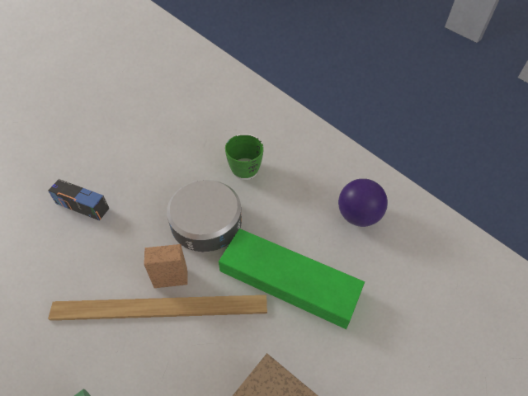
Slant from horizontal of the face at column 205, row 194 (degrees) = 0
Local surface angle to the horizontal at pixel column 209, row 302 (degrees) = 0
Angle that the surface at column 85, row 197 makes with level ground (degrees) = 0
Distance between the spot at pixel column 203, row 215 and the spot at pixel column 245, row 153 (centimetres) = 12.7
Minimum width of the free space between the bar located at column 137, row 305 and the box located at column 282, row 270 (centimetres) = 0.4
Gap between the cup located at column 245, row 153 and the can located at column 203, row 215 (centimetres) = 3.0
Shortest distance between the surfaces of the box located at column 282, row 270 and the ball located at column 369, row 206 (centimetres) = 6.6
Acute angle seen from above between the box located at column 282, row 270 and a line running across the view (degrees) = 26
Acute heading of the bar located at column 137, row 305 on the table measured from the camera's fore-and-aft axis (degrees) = 87
